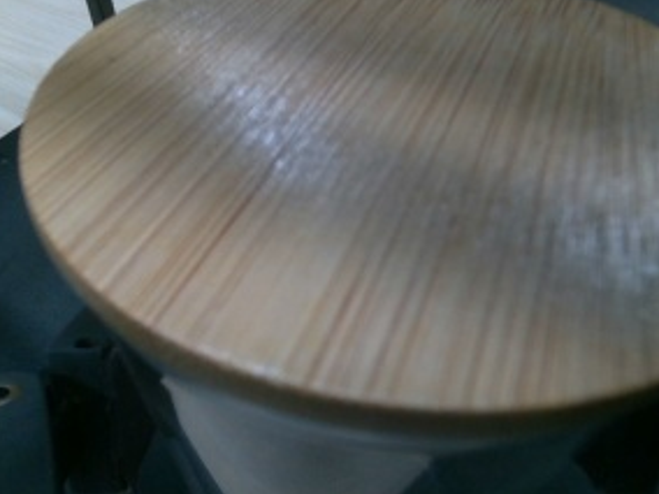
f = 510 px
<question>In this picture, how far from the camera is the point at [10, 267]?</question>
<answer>about 20.2 cm</answer>
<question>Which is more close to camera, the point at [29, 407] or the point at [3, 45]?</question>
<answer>the point at [29, 407]</answer>
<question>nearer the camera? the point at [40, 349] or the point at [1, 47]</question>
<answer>the point at [40, 349]</answer>
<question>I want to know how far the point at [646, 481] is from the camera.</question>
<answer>about 7.9 cm</answer>
